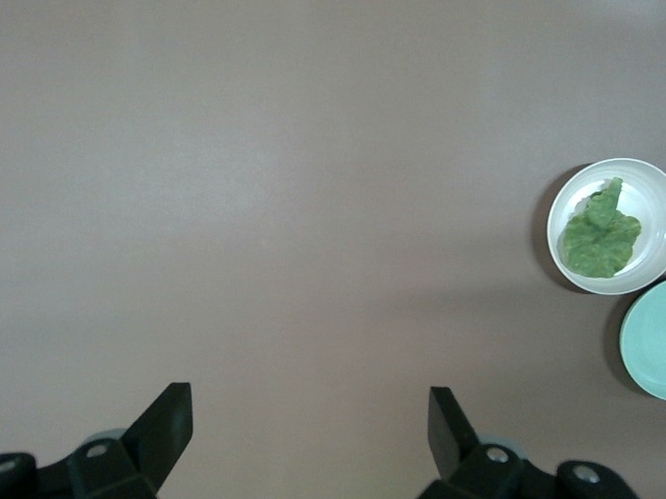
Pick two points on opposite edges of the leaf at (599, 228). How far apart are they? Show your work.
Actual size ~ 10.2 cm
Endpoints: (581, 211), (631, 257)
Size in the image = sqrt((631 - 581)**2 + (257 - 211)**2) = 68 px
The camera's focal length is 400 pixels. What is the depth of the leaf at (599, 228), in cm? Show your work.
Distance = focal length * actual size / size in the image = 400 * 10.2 / 68 = 60.0 cm
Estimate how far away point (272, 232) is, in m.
0.616
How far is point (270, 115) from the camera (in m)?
0.595
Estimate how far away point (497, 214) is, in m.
0.606
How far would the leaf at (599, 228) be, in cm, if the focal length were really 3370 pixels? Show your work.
Distance = focal length * actual size / size in the image = 3370 * 10.2 / 68 = 505.5 cm
